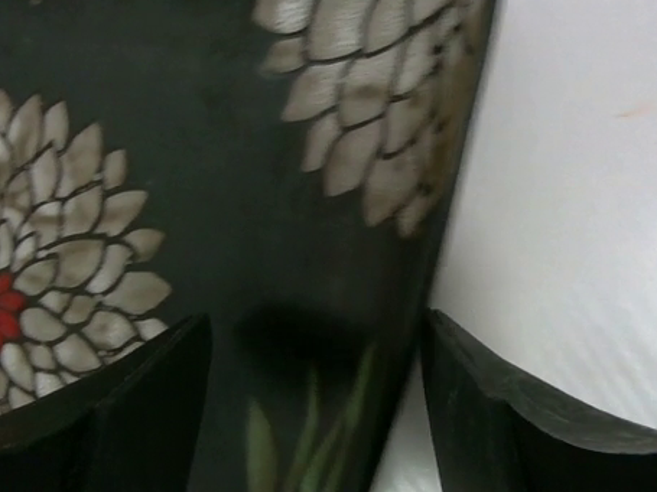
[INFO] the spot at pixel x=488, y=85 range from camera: 0.143 metres
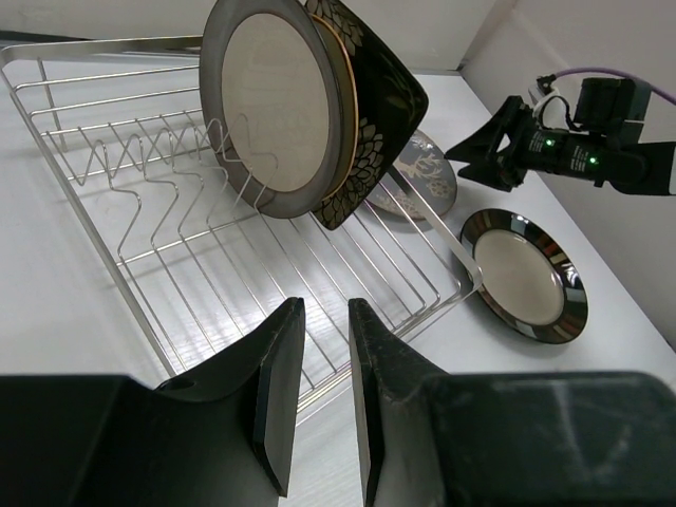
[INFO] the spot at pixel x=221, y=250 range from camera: 0.451 metres
